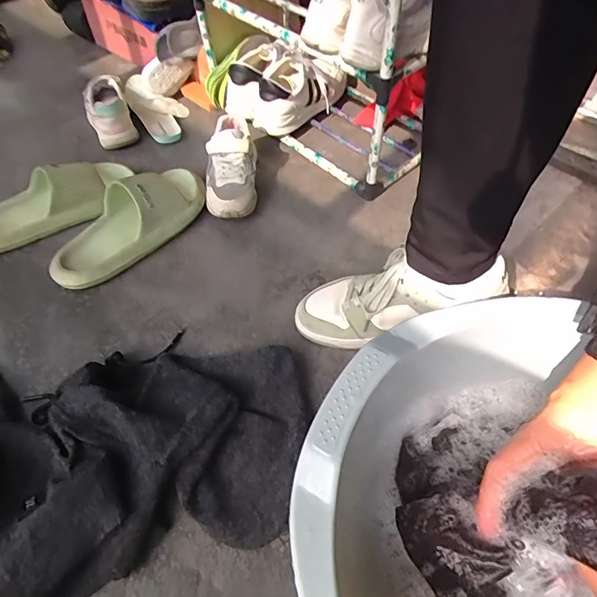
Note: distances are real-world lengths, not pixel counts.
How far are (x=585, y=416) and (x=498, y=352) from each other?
10.1cm

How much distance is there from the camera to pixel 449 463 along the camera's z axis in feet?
1.29

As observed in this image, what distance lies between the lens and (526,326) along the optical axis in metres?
0.38

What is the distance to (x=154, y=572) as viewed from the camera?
15.91 inches

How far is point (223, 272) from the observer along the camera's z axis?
0.61m

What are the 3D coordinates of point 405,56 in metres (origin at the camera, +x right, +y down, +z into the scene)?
(0.137, -0.310, 0.546)

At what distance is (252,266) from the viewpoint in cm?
61.1

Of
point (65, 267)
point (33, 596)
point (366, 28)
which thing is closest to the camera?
point (33, 596)

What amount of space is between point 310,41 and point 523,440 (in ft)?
1.74

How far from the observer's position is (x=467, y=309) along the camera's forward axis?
366mm

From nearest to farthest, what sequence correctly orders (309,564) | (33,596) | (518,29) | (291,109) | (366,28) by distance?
(518,29) < (309,564) < (33,596) < (366,28) < (291,109)

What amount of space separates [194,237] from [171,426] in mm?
311

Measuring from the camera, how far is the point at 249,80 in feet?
2.39

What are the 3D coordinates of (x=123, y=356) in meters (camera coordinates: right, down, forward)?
(-0.213, 0.070, 0.519)

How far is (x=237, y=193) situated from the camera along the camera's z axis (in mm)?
646

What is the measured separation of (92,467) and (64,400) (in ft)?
0.30

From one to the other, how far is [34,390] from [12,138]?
479mm

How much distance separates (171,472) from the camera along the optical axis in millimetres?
423

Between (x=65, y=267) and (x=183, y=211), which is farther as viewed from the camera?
(x=183, y=211)

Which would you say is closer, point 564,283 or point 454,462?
point 454,462

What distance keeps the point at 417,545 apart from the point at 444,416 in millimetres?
136

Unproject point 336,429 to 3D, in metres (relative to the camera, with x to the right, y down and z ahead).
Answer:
(0.026, 0.091, 0.297)

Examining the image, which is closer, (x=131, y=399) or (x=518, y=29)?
(x=518, y=29)
